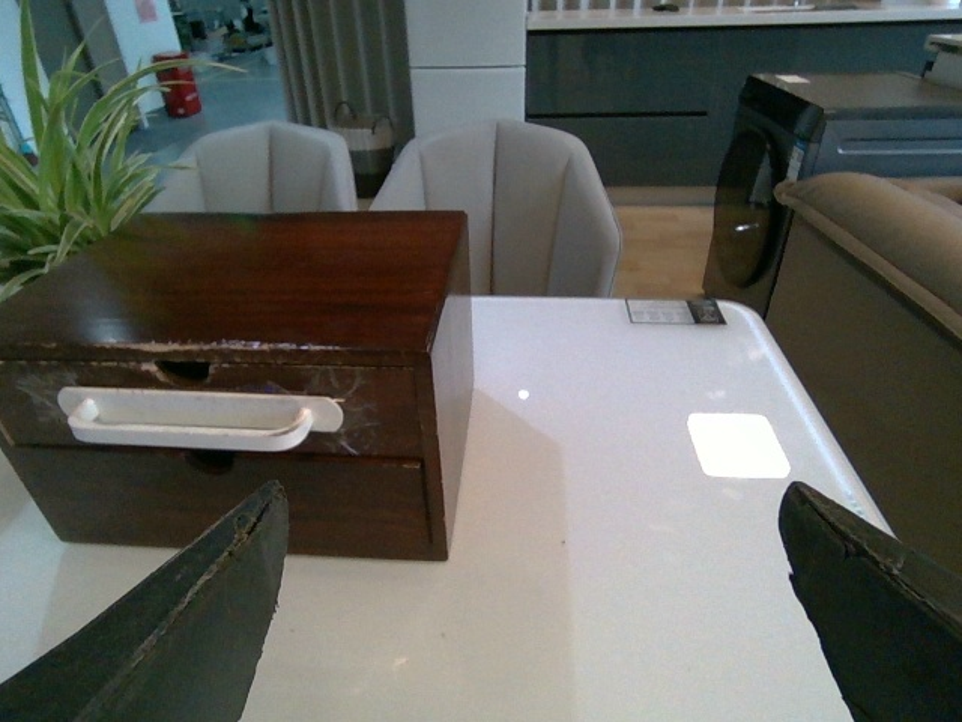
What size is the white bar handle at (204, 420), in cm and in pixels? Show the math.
True span ≈ 18.8 cm
Endpoints: (67, 414), (340, 426)
Span in the image = √((340 - 67)² + (426 - 414)²) = 273 px
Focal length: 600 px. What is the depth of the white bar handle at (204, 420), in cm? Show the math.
Distance = focal length · true span / span in the image = 600 · 18.8 / 273 = 41.3 cm
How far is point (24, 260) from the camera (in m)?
0.658
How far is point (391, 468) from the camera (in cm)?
43.3
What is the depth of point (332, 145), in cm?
114.4
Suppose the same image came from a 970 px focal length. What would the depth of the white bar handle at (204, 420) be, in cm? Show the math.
Distance = focal length · true span / span in the image = 970 · 18.8 / 273 = 66.8 cm
